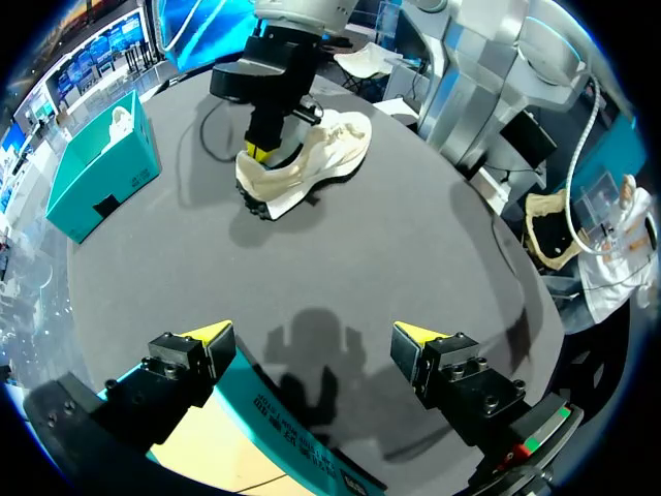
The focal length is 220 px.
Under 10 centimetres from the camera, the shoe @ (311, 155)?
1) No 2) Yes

1)

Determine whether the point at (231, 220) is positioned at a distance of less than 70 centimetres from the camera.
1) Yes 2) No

1)

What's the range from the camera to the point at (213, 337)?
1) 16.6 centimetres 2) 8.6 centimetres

2)

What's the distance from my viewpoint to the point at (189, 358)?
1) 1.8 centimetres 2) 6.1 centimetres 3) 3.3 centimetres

2)

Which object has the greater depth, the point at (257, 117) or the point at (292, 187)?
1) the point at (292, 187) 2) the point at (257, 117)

1)

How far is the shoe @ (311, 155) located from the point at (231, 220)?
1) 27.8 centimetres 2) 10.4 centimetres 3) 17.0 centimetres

3)

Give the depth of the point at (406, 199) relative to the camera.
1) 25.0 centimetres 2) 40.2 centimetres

2)

